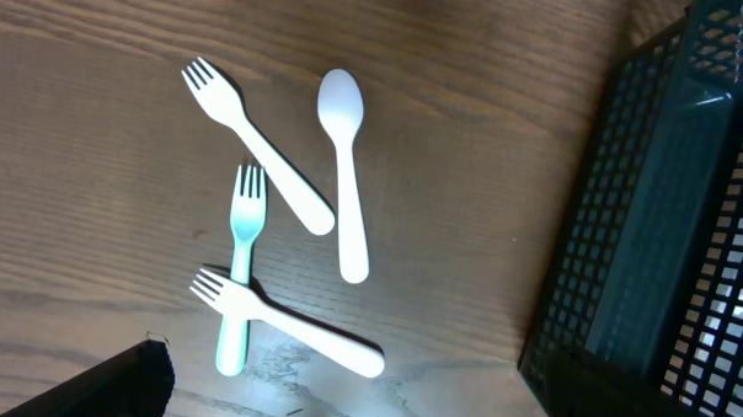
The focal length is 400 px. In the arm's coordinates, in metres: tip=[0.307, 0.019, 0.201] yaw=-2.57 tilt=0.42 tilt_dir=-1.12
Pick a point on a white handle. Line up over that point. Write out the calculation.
White handle: pixel (306, 203)
Going straight down, the gripper lands at: (336, 255)
Error right in the picture ≈ -0.023 m
Error up in the picture ≈ 0.040 m
Picture right, in the arm's axes = (cos(yaw), sin(yaw)) = (cos(-2.57), sin(-2.57)) = (-0.841, -0.541)
Picture up, in the arm's axes = (-sin(yaw), cos(yaw)) = (0.541, -0.841)
Move = error right · picture right + error up · picture up = -0.023 · (-0.841, -0.541) + 0.040 · (0.541, -0.841) = (0.041, -0.021) m
Target = tip + move = (0.307, 0.019) + (0.041, -0.021) = (0.348, -0.002) m
Distance to move = √(0.041² + (-0.021)²) = 0.046 m
Lined up before moving (within 0.02 m)? 0.046 ≥ 0.02, so no
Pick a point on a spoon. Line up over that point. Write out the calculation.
Spoon: pixel (340, 102)
Going straight down, the gripper lands at: (336, 255)
Error right in the picture ≈ 0.002 m
Error up in the picture ≈ 0.114 m
Picture right, in the arm's axes = (cos(yaw), sin(yaw)) = (cos(-2.57), sin(-2.57)) = (-0.841, -0.541)
Picture up, in the arm's axes = (-sin(yaw), cos(yaw)) = (0.541, -0.841)
Move = error right · picture right + error up · picture up = 0.002 · (-0.841, -0.541) + 0.114 · (0.541, -0.841) = (0.060, -0.097) m
Target = tip + move = (0.307, 0.019) + (0.060, -0.097) = (0.367, -0.078) m
Distance to move = √(0.060² + (-0.097)²) = 0.114 m
Lined up before moving (within 0.02 m)? 0.114 ≥ 0.02, so no
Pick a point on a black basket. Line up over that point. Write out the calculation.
Black basket: pixel (640, 301)
Going straight down, the gripper lands at: (336, 255)
Error right in the picture ≈ 0.242 m
Error up in the picture ≈ -0.037 m
Picture right, in the arm's axes = (cos(yaw), sin(yaw)) = (cos(-2.57), sin(-2.57)) = (-0.841, -0.541)
Picture up, in the arm's axes = (-sin(yaw), cos(yaw)) = (0.541, -0.841)
Move = error right · picture right + error up · picture up = 0.242 · (-0.841, -0.541) + (-0.037) · (0.541, -0.841) = (-0.224, -0.100) m
Target = tip + move = (0.307, 0.019) + (-0.224, -0.100) = (0.083, -0.081) m
Distance to move = √((-0.224)² + (-0.100)²) = 0.245 m
Lined up before moving (within 0.02 m)? 0.245 ≥ 0.02, so no
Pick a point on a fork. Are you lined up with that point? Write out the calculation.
Fork: pixel (214, 91)
Going straight down, the gripper lands at: (336, 255)
Error right in the picture ≈ -0.090 m
Error up in the picture ≈ 0.121 m
Picture right, in the arm's axes = (cos(yaw), sin(yaw)) = (cos(-2.57), sin(-2.57)) = (-0.841, -0.541)
Picture up, in the arm's axes = (-sin(yaw), cos(yaw)) = (0.541, -0.841)
Move = error right · picture right + error up · picture up = -0.090 · (-0.841, -0.541) + 0.121 · (0.541, -0.841) = (0.141, -0.053) m
Target = tip + move = (0.307, 0.019) + (0.141, -0.053) = (0.448, -0.034) m
Distance to move = √(0.141² + (-0.053)²) = 0.151 m
Lined up (within 0.02 m)? 0.151 ≥ 0.02, so no
